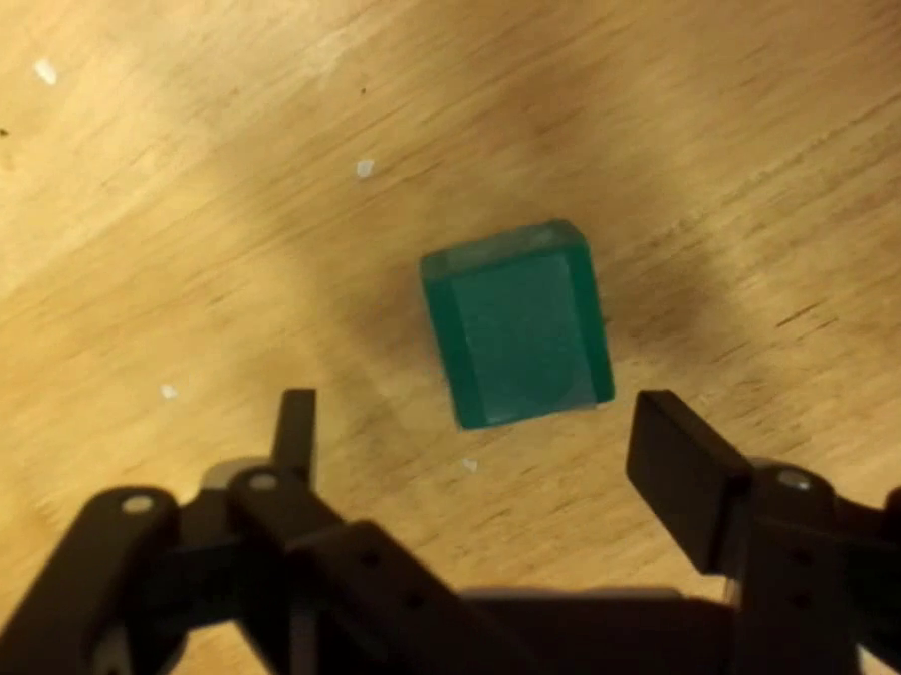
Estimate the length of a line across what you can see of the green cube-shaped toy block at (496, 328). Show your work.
Real size ≈ 3.7 cm
Edge pixels: (437, 340), (598, 308)
Size in the image = √((598 - 437)² + (340 - 308)²) = 164 px
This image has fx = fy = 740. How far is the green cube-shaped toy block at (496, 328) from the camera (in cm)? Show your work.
Depth = focal length · real size / size in the image = 740 · 3.7 / 164 = 16.7 cm
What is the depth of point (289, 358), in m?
0.20
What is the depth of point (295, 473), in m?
0.12
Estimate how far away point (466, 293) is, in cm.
16.5
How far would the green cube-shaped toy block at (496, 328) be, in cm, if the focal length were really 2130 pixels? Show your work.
Depth = focal length · real size / size in the image = 2130 · 3.7 / 164 = 48.1 cm
